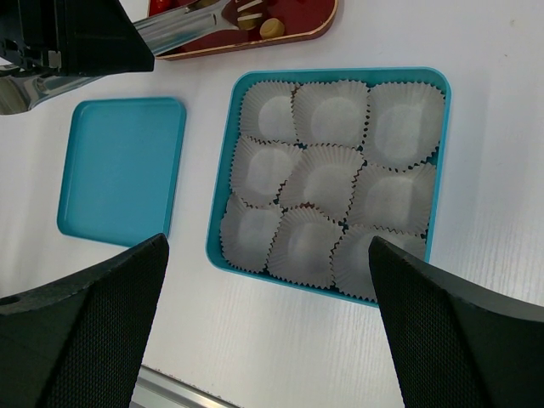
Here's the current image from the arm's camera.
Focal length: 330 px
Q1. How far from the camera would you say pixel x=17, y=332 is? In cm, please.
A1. 6.3 cm

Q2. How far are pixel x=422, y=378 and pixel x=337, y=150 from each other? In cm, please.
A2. 22.0 cm

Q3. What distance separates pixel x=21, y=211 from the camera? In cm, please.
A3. 49.9 cm

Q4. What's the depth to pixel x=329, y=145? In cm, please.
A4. 29.5 cm

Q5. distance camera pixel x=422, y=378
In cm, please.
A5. 9.7 cm

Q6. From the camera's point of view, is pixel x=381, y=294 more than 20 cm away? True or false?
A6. false

